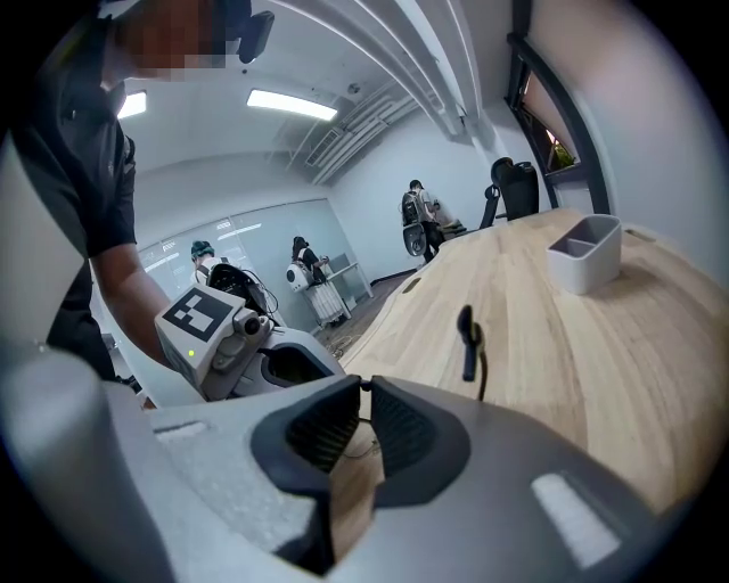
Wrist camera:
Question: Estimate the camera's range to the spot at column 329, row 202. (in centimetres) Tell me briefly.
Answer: I'd say 376 centimeters.

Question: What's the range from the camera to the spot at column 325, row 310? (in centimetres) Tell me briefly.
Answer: Estimated at 274 centimeters.

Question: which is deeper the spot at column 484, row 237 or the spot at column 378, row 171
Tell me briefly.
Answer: The farther one is the spot at column 378, row 171.

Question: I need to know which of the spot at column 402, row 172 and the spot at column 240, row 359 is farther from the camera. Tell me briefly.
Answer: The spot at column 402, row 172 is deeper.

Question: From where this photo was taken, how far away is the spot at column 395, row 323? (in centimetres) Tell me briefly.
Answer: Looks like 38 centimeters.

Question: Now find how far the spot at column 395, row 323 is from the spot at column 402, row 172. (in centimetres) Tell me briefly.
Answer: It comes to 336 centimeters.

